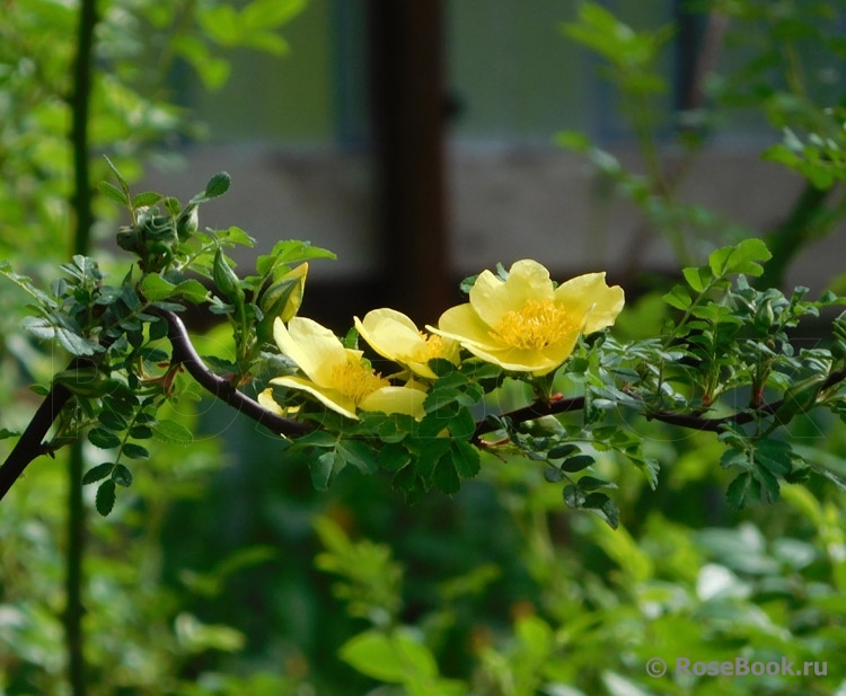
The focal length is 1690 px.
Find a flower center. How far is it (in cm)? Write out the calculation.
Pixel: (535, 325)
Edges: (491, 332), (572, 319)
Size in the image = sqrt((572 - 491)^2 + (332 - 319)^2) = 82 px
Actual size ≈ 2.2 cm
Distance from the camera = focal length * actual size / size in the image = 1690 * 2.2 / 82 = 45.3 cm
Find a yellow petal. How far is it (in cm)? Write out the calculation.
Pixel: (517, 359)
Edges: (465, 346), (557, 366)
Size in the image = sqrt((557 - 465)^2 + (366 - 346)^2) = 94 px
Actual size ≈ 2.5 cm
Distance from the camera = focal length * actual size / size in the image = 1690 * 2.5 / 94 = 44.9 cm
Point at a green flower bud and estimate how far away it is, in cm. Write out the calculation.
Pixel: (227, 280)
Edges: (214, 254), (239, 305)
Size in the image = sqrt((239 - 214)^2 + (305 - 254)^2) = 57 px
Actual size ≈ 1.5 cm
Distance from the camera = focal length * actual size / size in the image = 1690 * 1.5 / 57 = 44.5 cm
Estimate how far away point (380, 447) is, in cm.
45.9
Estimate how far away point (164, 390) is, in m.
0.467
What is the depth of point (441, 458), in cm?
45.2
